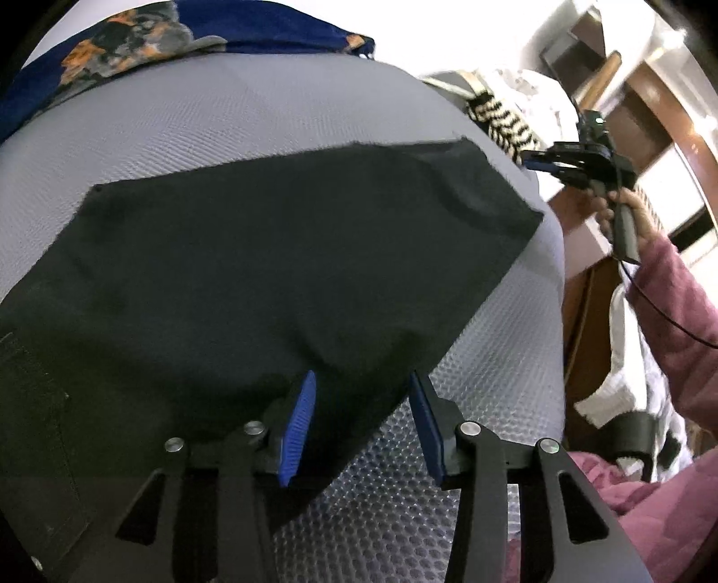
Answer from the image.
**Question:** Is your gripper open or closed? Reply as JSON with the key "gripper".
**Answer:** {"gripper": "open"}

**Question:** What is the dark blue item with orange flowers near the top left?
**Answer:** A piece of patterned cloth

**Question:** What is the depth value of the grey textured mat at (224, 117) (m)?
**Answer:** 0.211 metres.

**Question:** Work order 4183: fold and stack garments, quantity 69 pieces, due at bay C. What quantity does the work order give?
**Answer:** 69 pieces

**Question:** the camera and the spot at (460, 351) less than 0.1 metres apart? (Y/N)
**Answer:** N.

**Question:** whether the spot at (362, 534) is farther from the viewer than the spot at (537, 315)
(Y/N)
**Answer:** N.

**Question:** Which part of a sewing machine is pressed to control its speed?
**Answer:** The foot pedal

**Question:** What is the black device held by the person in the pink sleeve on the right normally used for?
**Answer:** It is used for gripping and picking up objects.

